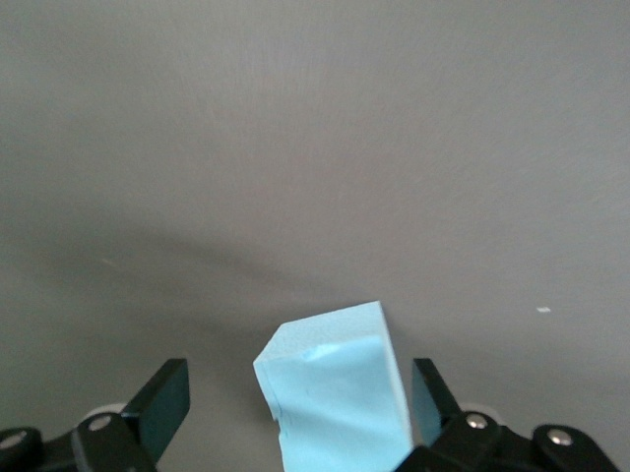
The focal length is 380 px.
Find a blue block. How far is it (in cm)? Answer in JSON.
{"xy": [327, 369], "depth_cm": 16.8}
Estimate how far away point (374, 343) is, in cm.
16.8
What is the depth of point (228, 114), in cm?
21.6
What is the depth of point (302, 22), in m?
0.208
